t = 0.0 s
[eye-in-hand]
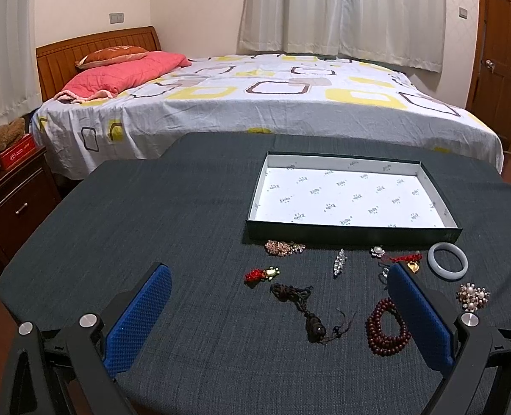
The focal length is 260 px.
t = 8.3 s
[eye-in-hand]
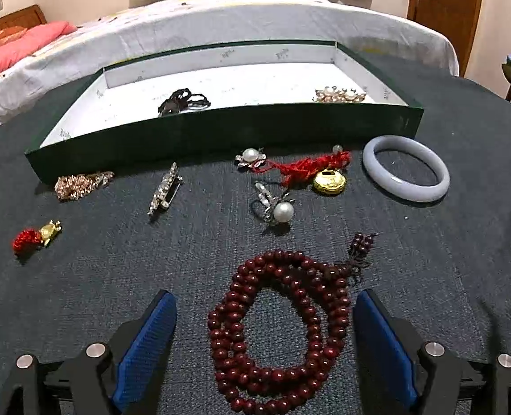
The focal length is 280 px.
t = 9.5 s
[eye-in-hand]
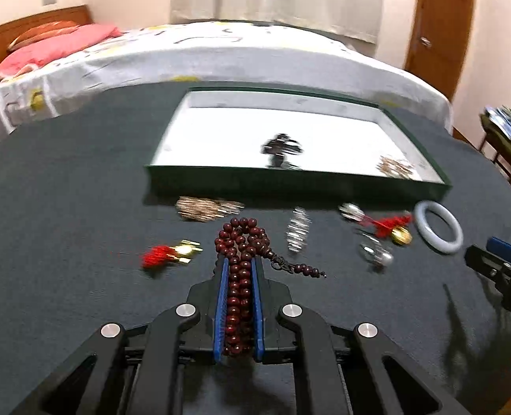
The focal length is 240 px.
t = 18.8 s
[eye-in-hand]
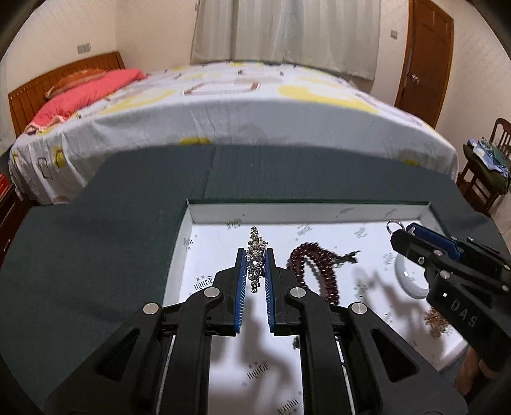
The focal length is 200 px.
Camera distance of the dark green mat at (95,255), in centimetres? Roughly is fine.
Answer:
17 centimetres
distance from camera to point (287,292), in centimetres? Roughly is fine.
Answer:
8 centimetres
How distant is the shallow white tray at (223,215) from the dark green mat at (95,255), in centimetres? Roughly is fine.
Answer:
17 centimetres
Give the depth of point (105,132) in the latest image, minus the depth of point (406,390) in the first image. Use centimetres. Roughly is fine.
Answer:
21 centimetres
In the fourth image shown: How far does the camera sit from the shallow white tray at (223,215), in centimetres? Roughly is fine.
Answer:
21 centimetres
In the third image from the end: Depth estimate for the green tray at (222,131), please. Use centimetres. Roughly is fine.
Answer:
18 centimetres
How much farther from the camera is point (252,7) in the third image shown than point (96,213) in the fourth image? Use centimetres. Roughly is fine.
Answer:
113 centimetres
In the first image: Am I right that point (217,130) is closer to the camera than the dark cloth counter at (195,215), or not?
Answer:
no
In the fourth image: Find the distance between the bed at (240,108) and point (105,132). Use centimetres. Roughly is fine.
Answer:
38 centimetres
